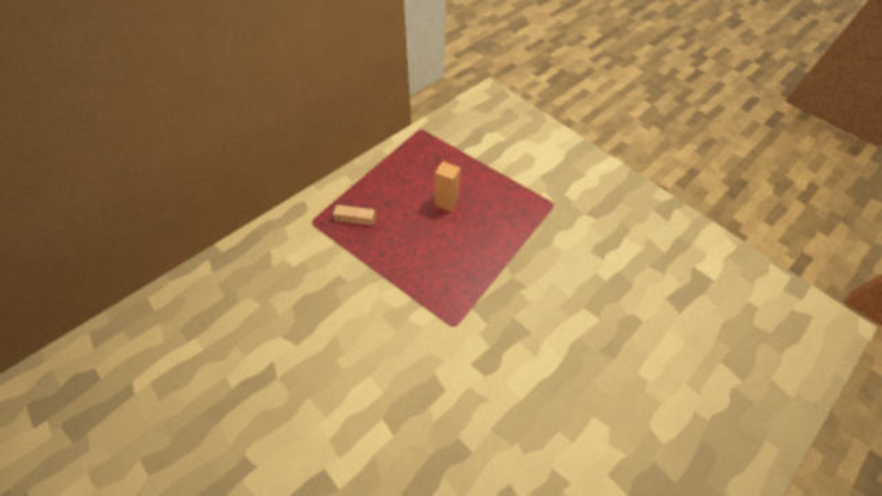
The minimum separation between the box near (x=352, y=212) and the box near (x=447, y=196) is 4.2 inches.
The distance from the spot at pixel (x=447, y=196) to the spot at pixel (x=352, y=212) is 6.5 inches.
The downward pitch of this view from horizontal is 57 degrees.
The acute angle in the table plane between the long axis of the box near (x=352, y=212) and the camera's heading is 83 degrees.
